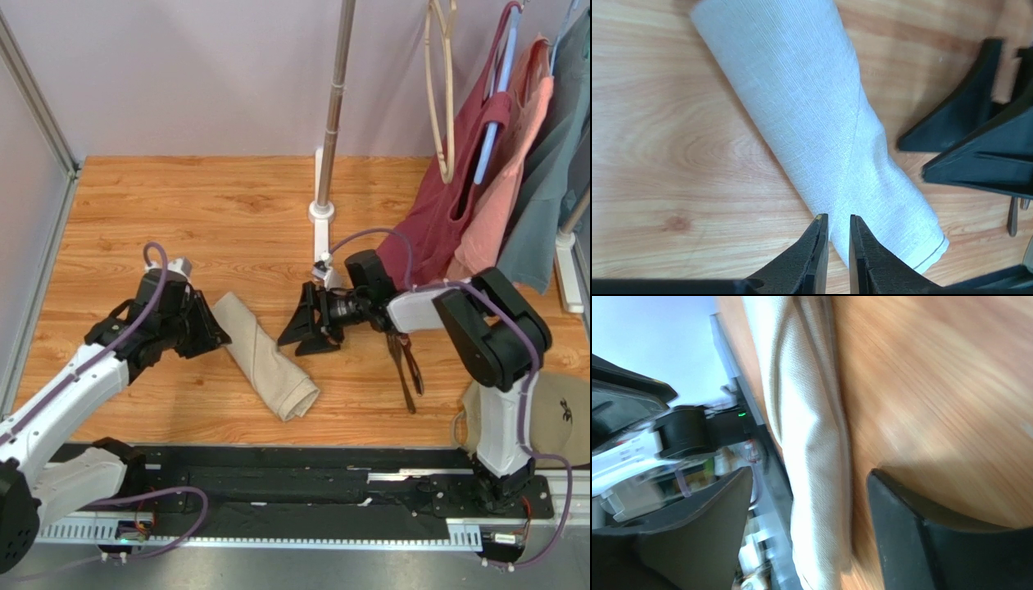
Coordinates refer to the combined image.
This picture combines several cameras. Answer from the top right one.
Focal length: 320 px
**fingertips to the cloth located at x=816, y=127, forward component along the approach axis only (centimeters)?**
About 8.1 centimeters along the axis.

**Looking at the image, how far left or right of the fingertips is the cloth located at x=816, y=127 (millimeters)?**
For the cloth located at x=816, y=127: 16 millimeters left.

